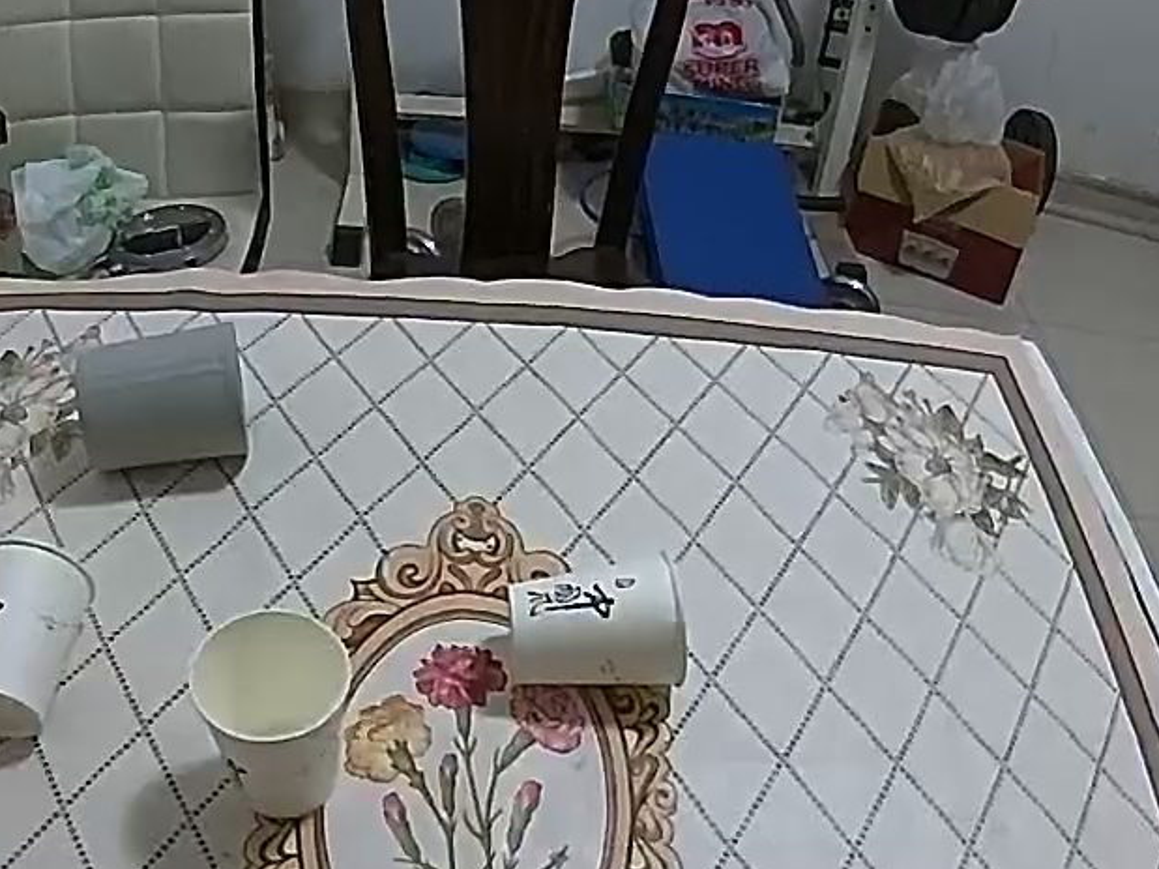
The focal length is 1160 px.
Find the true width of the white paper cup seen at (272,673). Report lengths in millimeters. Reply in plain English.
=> Measured across, the white paper cup seen at (272,673) comes to 63mm.
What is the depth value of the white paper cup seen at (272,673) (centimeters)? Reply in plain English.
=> The white paper cup seen at (272,673) has a depth from the camera of 51.7cm.
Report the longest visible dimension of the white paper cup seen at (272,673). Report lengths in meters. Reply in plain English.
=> End to end, the white paper cup seen at (272,673) spans about 0.098m.
